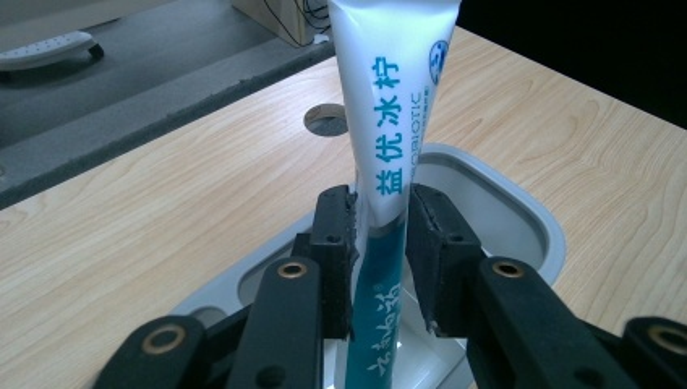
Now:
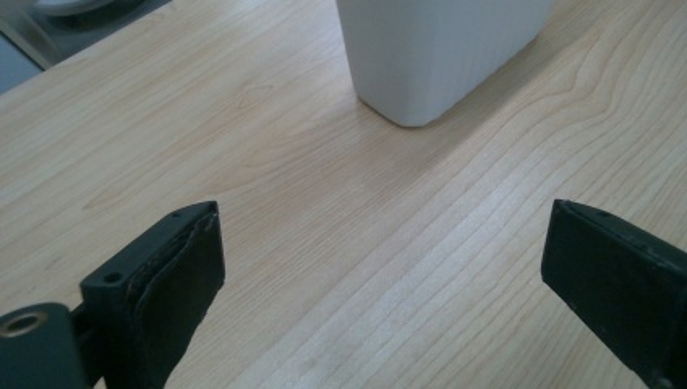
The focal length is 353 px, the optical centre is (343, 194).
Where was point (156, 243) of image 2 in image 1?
on the gripper
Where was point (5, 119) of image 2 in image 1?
out of view
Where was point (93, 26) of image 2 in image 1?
[26, 85]
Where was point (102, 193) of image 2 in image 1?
out of view
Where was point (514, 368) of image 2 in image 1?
out of view
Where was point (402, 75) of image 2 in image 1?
out of view
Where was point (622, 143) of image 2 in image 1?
out of view
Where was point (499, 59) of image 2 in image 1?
out of view
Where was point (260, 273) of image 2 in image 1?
out of view
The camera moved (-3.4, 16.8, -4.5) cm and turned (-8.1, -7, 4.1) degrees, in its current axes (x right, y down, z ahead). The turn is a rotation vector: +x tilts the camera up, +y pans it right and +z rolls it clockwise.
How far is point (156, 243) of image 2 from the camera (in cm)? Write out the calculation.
Same point in image 1: it moves with the camera, so can't triangulate
Depth ~ 6.9 cm
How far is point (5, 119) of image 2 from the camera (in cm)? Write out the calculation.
Same point in image 1: out of view, so can't triangulate
Depth ~ 29.7 cm
